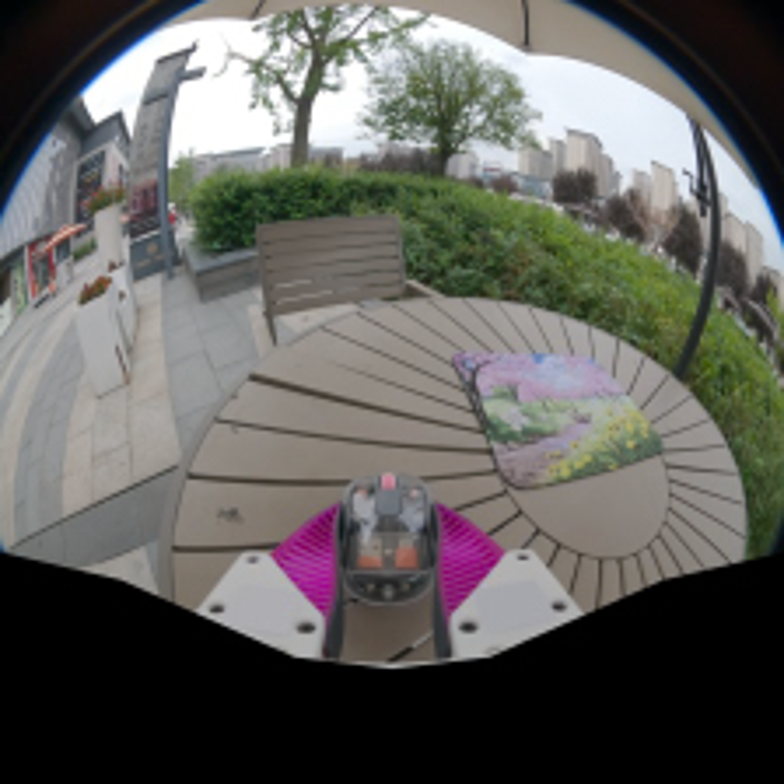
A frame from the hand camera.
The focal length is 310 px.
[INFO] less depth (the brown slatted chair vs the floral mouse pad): the floral mouse pad
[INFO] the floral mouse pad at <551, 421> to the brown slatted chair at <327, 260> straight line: 83.5 centimetres
